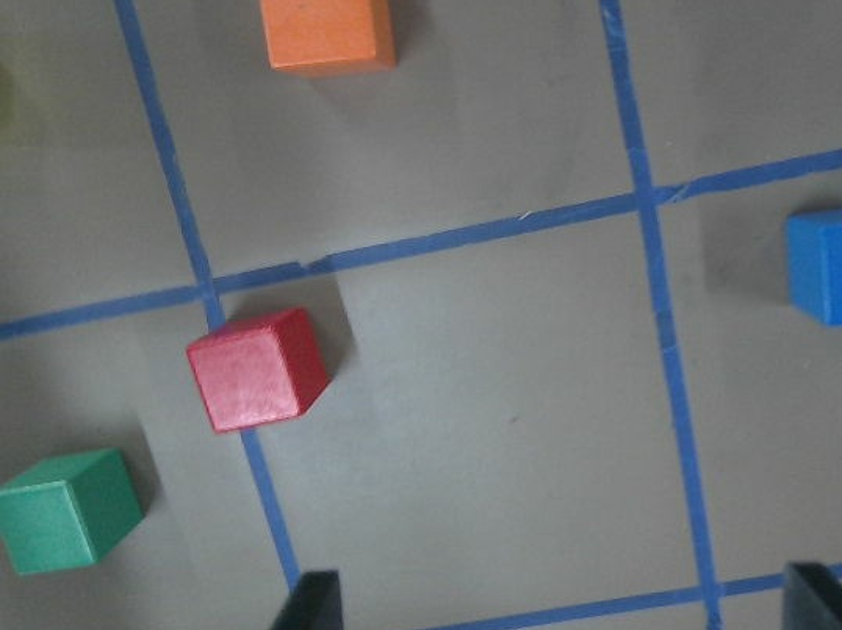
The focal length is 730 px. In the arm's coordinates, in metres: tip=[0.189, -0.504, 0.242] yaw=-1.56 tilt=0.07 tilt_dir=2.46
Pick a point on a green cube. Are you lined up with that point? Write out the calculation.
Green cube: at (68, 508)
Going straight down, the gripper lands at: (545, 352)
Error right in the picture ≈ -0.254 m
Error up in the picture ≈ -0.069 m
Picture right, in the arm's axes = (cos(yaw), sin(yaw)) = (cos(-1.56), sin(-1.56)) = (0.011, -1.000)
Picture up, in the arm's axes = (-sin(yaw), cos(yaw)) = (1.000, 0.011)
Move = error right × picture right + error up × picture up = -0.254 × (0.011, -1.000) + (-0.069) × (1.000, 0.011) = (-0.072, 0.253) m
Goal = tip + move = (0.189, -0.504) + (-0.072, 0.253) = (0.117, -0.251) m
Length of the move = √((-0.072)² + 0.253²) = 0.263 m
Lined up (within 0.02 m)? 0.263 ≥ 0.02, so no
